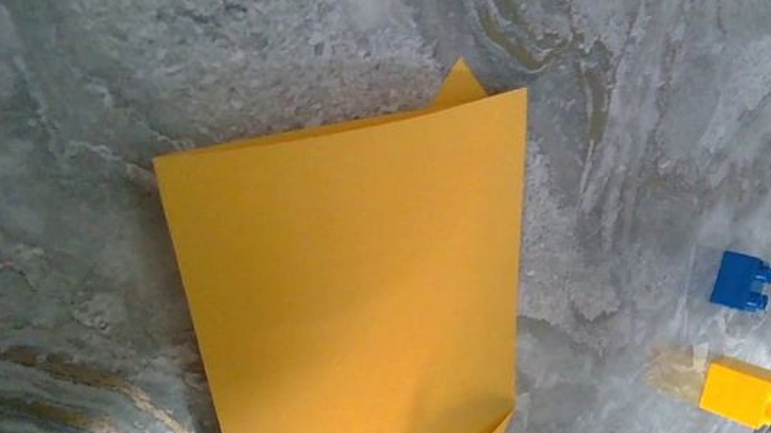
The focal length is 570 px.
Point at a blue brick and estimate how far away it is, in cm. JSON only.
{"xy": [742, 280], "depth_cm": 32.0}
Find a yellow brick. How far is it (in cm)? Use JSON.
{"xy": [741, 388], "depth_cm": 35.9}
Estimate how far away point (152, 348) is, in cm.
9.6
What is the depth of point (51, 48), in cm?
7.5
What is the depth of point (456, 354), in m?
0.156
